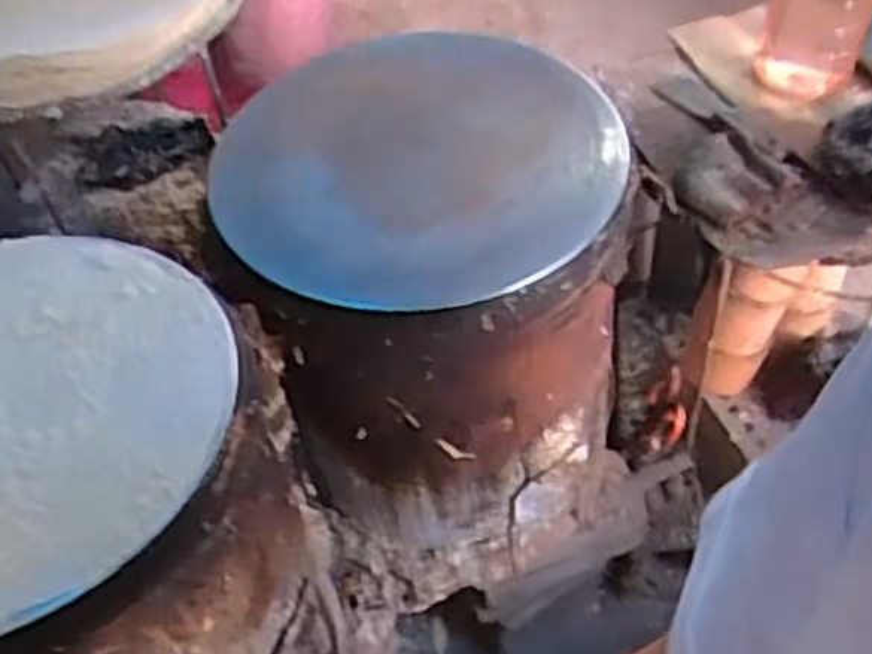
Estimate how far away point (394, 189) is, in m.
0.858
